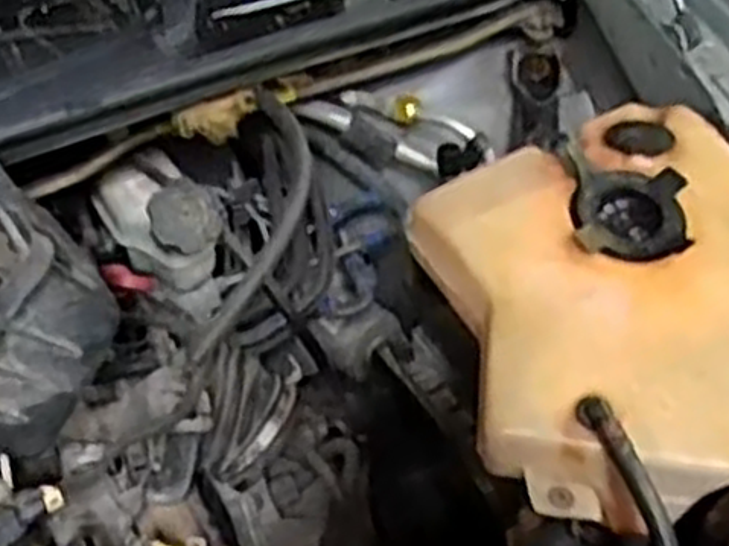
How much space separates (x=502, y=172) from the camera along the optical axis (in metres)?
0.772

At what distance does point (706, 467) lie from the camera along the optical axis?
67.3 cm

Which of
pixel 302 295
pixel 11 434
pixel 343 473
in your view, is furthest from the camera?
pixel 343 473

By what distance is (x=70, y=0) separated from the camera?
0.840 meters

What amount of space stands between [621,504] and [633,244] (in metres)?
0.183

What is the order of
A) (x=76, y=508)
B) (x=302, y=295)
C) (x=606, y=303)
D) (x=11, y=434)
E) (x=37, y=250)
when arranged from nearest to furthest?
(x=37, y=250), (x=11, y=434), (x=606, y=303), (x=76, y=508), (x=302, y=295)

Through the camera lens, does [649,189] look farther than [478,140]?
No

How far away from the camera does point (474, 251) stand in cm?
73.8

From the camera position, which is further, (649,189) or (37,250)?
(649,189)

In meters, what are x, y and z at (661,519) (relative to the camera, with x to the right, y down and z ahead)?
(0.174, 0.145, 0.649)

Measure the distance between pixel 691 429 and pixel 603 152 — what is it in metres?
0.225

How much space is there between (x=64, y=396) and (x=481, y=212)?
30.7 centimetres

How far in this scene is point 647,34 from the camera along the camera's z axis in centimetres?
91.3

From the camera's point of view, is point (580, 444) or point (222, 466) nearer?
point (580, 444)

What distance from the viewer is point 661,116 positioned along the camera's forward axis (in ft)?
2.750

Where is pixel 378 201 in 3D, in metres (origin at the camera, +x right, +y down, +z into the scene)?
(0.012, -0.067, 1.003)

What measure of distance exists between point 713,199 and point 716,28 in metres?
0.195

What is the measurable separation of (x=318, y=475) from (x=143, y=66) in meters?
0.427

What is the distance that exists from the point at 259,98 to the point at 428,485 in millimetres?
393

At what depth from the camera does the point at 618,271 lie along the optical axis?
74.0 cm

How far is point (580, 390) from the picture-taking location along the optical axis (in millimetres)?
688

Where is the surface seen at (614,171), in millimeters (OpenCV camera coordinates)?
(179, -74, 787)

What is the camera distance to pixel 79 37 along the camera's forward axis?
32.68 inches
